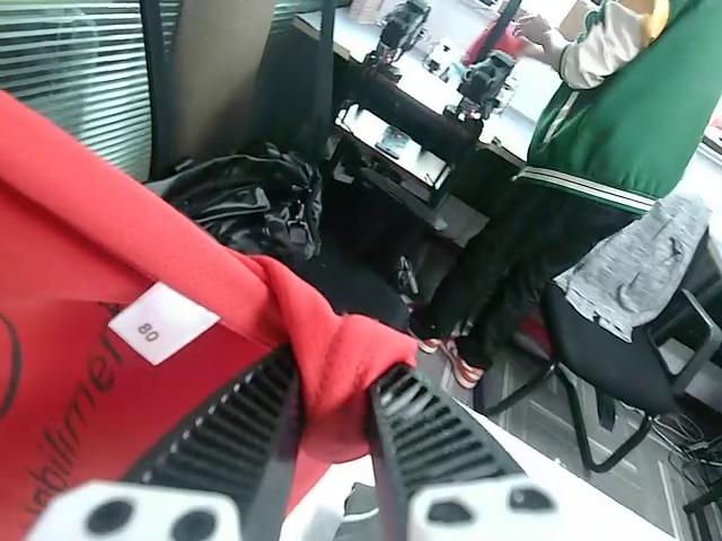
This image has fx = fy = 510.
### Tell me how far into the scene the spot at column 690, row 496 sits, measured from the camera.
The depth of the spot at column 690, row 496 is 187 cm.

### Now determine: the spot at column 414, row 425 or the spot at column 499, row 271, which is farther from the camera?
Depth comparison of the spot at column 414, row 425 and the spot at column 499, row 271: the farther is the spot at column 499, row 271.

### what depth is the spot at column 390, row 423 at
The depth of the spot at column 390, row 423 is 10 cm.

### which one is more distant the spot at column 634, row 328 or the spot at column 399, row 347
Checking the spot at column 634, row 328 against the spot at column 399, row 347, the farther from the camera turns out to be the spot at column 634, row 328.

